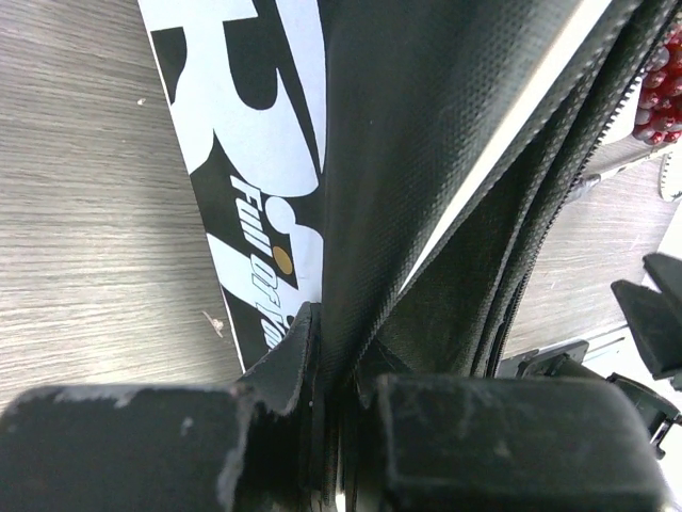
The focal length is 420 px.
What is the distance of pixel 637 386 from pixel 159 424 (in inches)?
24.43

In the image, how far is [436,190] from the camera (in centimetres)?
7.6

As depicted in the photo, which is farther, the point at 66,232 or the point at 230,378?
the point at 230,378

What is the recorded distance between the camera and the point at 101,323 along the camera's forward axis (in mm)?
207

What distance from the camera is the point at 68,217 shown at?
0.593 ft

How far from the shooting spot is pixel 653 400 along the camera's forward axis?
49.0cm

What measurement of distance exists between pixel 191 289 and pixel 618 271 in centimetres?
65.3

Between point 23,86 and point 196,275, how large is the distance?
11.1 cm

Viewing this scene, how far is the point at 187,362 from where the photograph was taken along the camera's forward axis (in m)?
0.24

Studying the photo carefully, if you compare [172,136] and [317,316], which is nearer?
[317,316]

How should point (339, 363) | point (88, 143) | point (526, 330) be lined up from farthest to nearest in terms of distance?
1. point (526, 330)
2. point (88, 143)
3. point (339, 363)

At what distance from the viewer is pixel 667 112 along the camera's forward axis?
1.350ft

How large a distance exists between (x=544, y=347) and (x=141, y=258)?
54.1 centimetres

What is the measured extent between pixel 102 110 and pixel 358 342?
0.15m

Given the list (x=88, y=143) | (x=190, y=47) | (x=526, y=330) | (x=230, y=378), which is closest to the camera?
(x=190, y=47)

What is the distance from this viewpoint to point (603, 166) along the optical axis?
468 millimetres

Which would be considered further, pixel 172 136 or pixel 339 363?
pixel 172 136

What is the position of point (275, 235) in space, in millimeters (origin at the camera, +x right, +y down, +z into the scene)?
(-27, -9, 169)

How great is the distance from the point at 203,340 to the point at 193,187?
0.319 feet

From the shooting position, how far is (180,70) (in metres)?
0.16

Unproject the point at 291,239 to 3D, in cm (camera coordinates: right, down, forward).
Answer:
(-2.0, -0.7, 16.3)

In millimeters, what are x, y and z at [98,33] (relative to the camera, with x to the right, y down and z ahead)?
(-96, -88, 162)

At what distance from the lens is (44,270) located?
7.20 inches
